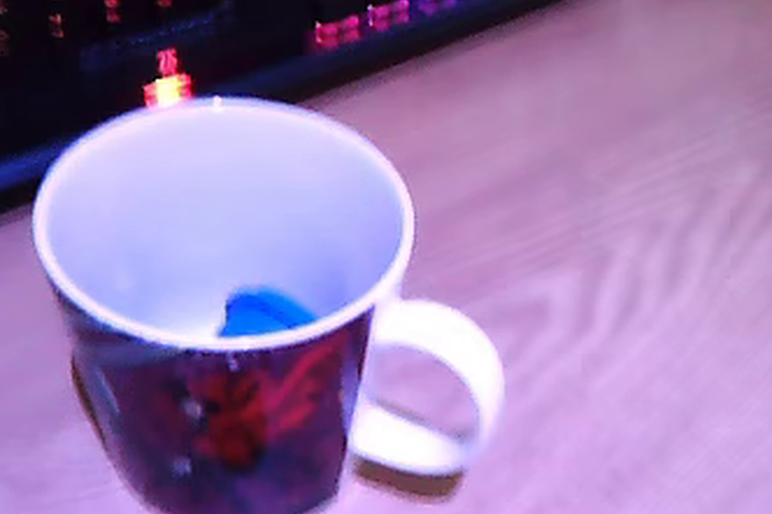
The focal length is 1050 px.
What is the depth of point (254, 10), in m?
0.368
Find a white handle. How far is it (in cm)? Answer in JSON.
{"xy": [389, 438], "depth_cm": 26.6}
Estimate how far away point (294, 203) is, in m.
0.275
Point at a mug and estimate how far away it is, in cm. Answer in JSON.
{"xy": [191, 210], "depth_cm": 27.5}
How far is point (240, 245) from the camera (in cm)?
29.0
